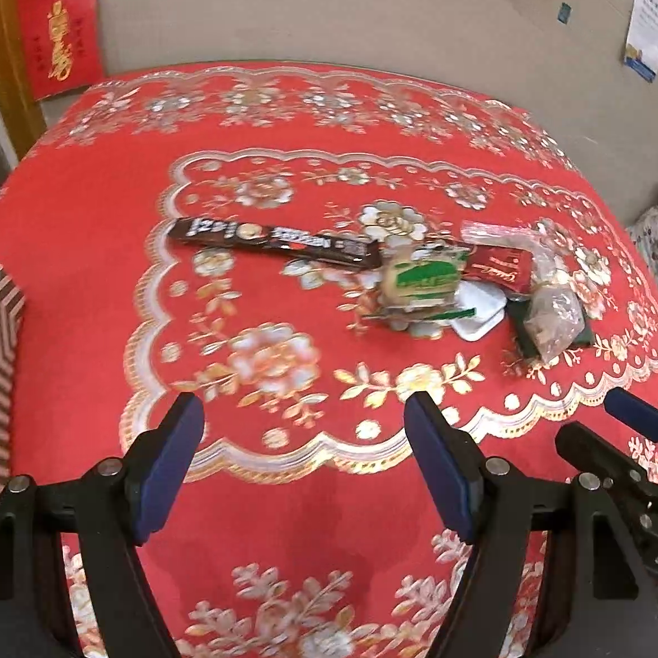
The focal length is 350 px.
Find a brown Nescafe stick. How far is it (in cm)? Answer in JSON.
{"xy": [197, 230], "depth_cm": 22.9}
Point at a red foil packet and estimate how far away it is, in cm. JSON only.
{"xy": [502, 266], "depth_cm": 20.7}
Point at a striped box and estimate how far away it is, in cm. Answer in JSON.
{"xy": [7, 309], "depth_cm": 16.5}
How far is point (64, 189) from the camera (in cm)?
26.1
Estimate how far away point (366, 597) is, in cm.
12.6
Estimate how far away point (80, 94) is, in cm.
45.9
